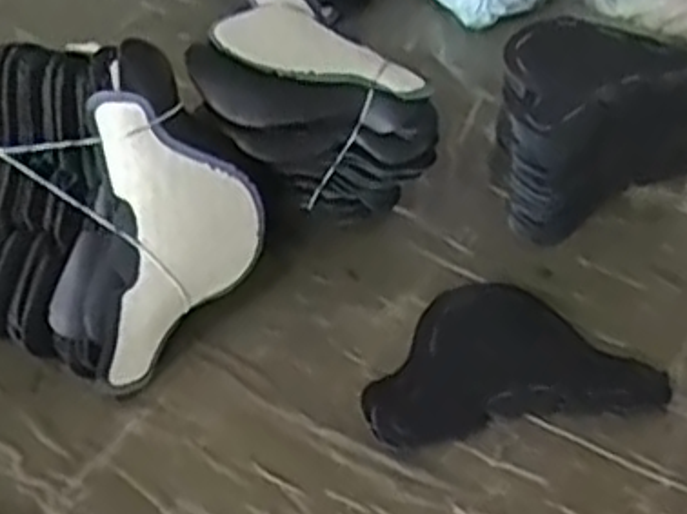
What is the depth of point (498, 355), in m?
0.489
